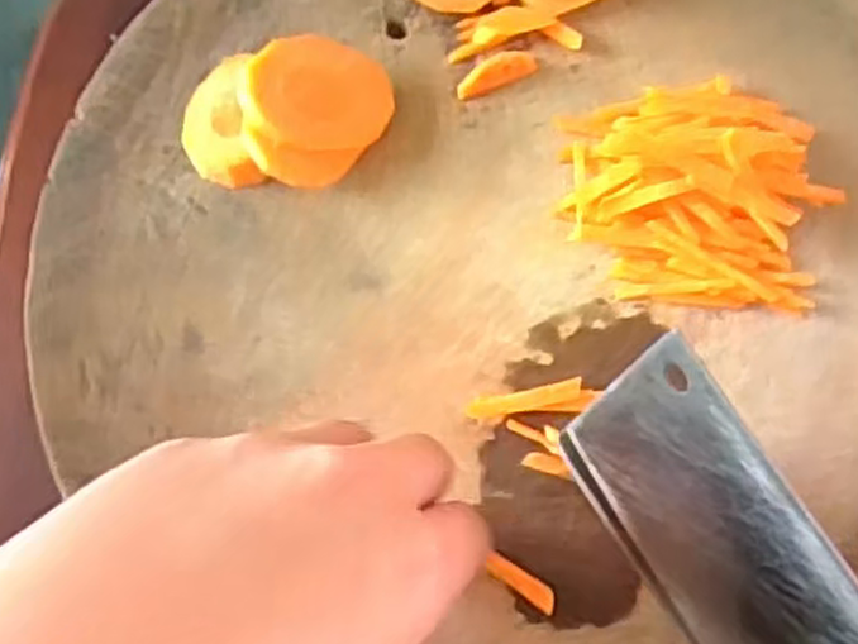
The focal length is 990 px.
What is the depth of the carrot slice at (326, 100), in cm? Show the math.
Endpoints: (240, 92), (393, 92)
Physical span ~ 5.4 cm
Span in pixels = 393 - 240 = 153 px
Depth = focal length * physical span / span in pixels = 990 * 5.4 / 153 = 34.9 cm
